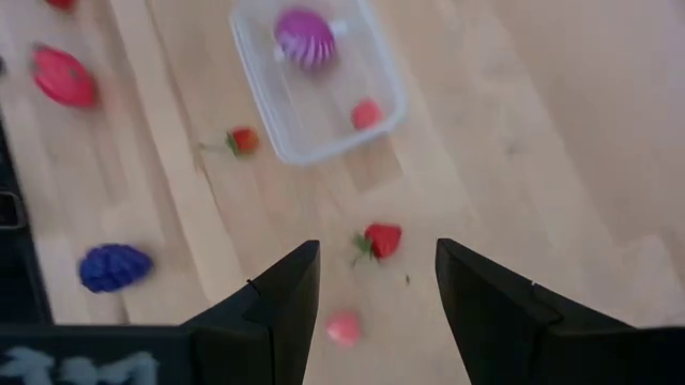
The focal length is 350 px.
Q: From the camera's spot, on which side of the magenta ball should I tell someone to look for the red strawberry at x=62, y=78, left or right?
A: left
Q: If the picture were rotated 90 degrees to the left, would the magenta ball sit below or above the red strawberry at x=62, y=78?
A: above
